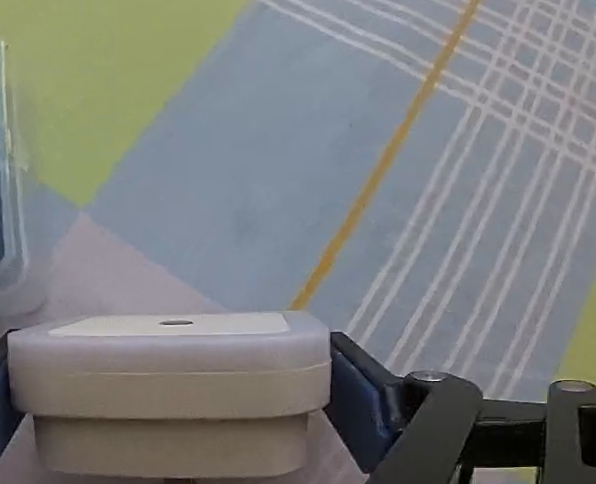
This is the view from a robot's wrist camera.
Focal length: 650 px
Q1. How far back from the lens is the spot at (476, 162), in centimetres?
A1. 21 centimetres.

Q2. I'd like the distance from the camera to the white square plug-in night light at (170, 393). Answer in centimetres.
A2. 11 centimetres.

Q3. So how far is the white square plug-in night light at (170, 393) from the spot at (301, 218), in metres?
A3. 0.10 metres.

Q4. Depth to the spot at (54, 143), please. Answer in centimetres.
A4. 21 centimetres.

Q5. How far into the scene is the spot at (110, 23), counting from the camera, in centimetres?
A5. 22 centimetres.

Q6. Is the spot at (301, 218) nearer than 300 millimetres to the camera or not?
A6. Yes.

